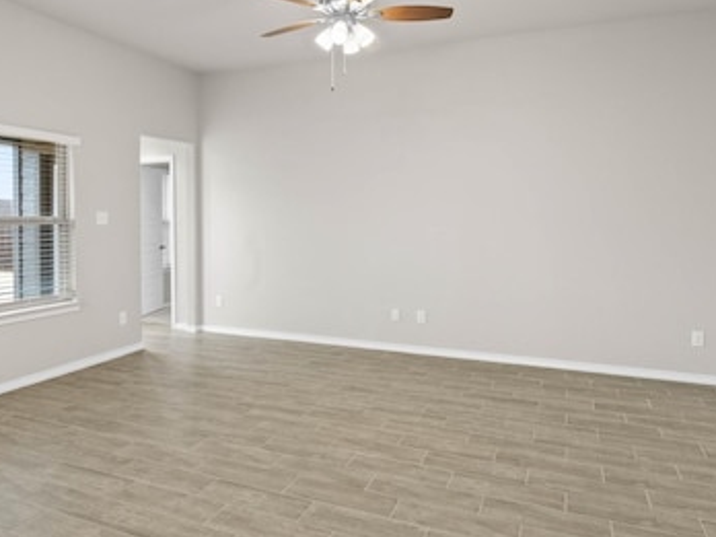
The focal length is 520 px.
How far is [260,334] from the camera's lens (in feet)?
19.8

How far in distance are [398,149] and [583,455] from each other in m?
3.23

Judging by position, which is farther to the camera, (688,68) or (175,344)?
(175,344)

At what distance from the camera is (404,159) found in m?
5.21

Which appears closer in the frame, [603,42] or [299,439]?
[299,439]

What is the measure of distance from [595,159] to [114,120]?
4.47 meters

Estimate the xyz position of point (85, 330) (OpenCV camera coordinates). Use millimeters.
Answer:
(-2487, 536, 4780)

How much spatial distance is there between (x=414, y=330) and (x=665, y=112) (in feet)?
9.73

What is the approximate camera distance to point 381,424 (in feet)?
11.6

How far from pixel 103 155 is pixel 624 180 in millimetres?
4699

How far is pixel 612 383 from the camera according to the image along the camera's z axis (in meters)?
4.39

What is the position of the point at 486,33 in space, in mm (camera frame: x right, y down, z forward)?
(1186, -2186, 4663)

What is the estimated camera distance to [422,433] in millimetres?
3402

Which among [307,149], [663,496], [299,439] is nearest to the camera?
[663,496]

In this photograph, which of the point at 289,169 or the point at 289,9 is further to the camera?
the point at 289,169

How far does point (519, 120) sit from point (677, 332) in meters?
2.24

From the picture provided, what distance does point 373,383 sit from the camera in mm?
4394

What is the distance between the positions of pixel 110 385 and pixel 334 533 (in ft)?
8.92

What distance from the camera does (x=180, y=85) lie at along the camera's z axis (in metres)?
5.71

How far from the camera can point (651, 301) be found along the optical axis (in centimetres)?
451

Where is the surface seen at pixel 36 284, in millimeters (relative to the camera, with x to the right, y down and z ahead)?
(-2740, 118, 4415)

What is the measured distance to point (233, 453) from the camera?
308 cm

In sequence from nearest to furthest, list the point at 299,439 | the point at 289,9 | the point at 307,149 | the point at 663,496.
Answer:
the point at 663,496 < the point at 299,439 < the point at 289,9 < the point at 307,149
